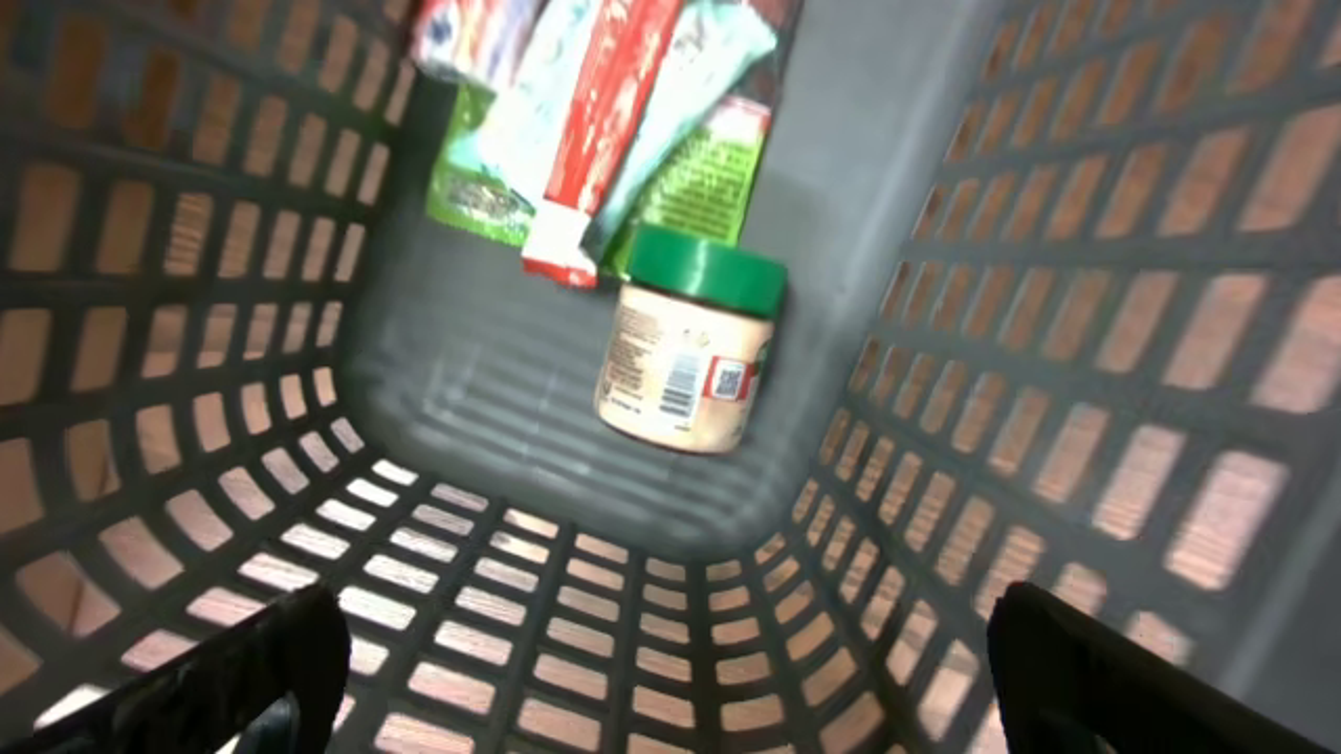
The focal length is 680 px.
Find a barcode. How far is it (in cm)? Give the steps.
Pixel: (682, 384)
Edges: (675, 415), (687, 355)
Apparent span = sqrt((687 - 675)**2 + (415 - 355)**2) = 61 px
True span ~ 2.4 cm
Distance = focal length * true span / apparent span = 680 * 2.4 / 61 = 26.8 cm
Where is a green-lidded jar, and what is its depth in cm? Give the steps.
Pixel: (705, 290)
Edges: (660, 445), (716, 243)
Apparent span = sqrt((716 - 660)**2 + (445 - 243)**2) = 210 px
True span ~ 8.1 cm
Distance = focal length * true span / apparent span = 680 * 8.1 / 210 = 26.2 cm
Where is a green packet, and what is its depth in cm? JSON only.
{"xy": [696, 195], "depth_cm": 30.8}
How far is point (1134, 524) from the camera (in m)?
0.147
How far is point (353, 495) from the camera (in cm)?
28.1
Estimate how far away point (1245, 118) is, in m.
0.156
